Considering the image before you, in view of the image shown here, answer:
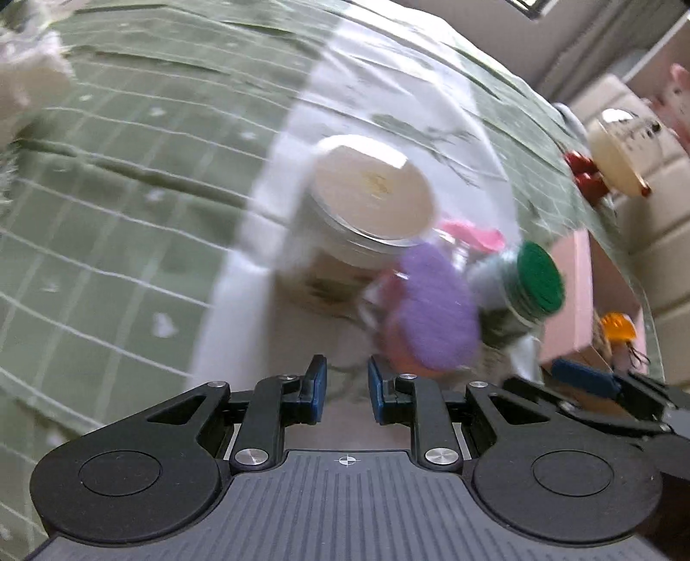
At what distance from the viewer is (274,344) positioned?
20.4 cm

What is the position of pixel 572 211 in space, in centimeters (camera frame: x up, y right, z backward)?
(13.6, 40.8, -46.7)

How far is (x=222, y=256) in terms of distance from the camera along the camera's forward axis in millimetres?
214

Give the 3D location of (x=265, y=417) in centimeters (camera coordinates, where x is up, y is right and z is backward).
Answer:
(-3.3, -2.1, -7.6)

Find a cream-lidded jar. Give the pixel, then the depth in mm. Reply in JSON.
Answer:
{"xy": [370, 189], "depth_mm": 157}

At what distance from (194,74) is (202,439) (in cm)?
37.1

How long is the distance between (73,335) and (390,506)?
0.21 meters

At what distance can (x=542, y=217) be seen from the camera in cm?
41.9

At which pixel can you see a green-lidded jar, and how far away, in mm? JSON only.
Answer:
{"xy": [539, 276], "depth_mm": 222}

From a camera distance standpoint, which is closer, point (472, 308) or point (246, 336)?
point (246, 336)

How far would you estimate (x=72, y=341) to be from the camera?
0.480ft

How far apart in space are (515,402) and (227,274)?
0.19 metres

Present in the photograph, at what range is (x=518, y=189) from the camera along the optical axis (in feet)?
1.32

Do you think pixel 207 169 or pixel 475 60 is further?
pixel 475 60

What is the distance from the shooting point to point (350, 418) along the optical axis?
0.20 m

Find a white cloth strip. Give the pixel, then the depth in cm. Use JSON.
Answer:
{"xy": [241, 259], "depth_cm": 21.9}

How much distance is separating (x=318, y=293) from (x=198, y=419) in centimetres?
13.3

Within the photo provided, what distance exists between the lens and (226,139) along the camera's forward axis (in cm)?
25.5

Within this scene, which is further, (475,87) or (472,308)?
(475,87)

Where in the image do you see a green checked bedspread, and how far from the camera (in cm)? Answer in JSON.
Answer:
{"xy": [107, 194], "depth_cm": 19.3}

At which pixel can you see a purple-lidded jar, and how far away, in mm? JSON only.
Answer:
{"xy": [435, 310], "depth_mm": 213}

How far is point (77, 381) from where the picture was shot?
138 millimetres
